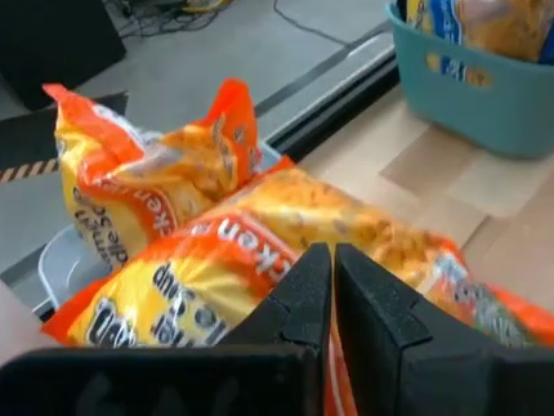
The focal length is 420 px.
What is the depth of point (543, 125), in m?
0.244
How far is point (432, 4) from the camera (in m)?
0.236
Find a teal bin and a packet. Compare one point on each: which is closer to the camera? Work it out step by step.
Teal bin: pixel (517, 115), depth ≈ 24.4 cm
Packet: pixel (142, 178), depth ≈ 16.5 cm
Depths: 16.5 < 24.4
Closer to the camera: packet
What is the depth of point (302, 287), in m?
0.078
